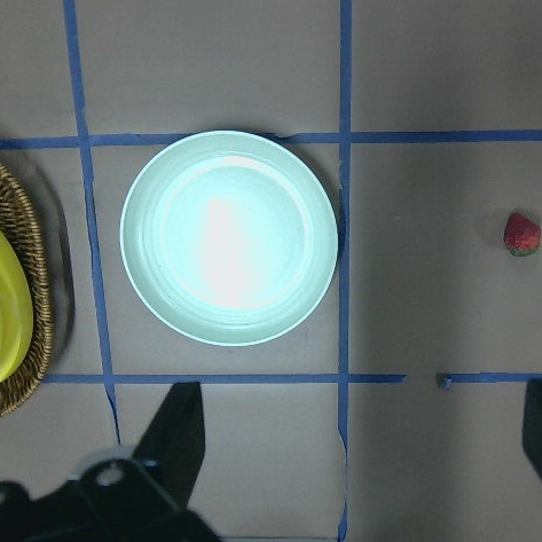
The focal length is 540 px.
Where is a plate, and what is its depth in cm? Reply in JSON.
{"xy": [229, 233], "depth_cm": 49.7}
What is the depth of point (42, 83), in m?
0.472
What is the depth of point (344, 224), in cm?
49.8
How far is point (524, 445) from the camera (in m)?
0.145
